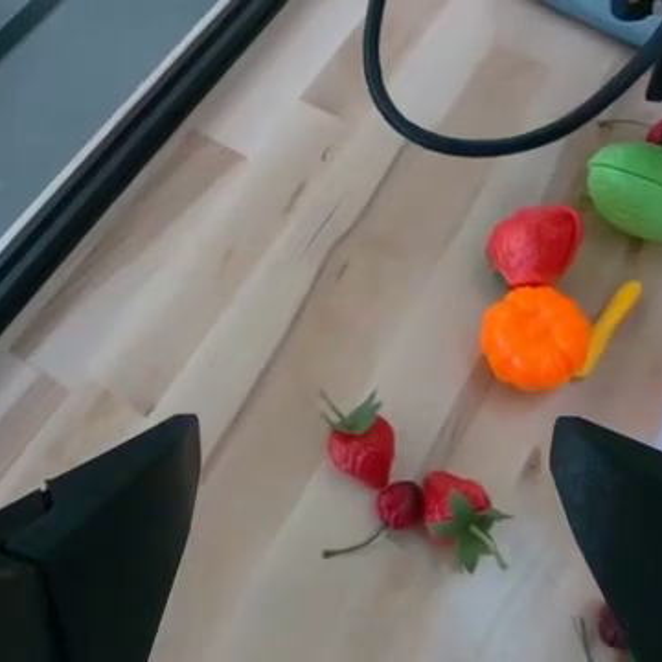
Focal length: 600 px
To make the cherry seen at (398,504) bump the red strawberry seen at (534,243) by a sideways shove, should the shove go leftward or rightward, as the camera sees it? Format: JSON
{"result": "rightward"}
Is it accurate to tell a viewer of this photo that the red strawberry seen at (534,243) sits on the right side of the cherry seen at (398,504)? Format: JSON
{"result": "yes"}
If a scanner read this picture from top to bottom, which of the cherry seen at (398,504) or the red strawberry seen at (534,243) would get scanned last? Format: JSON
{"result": "the cherry"}
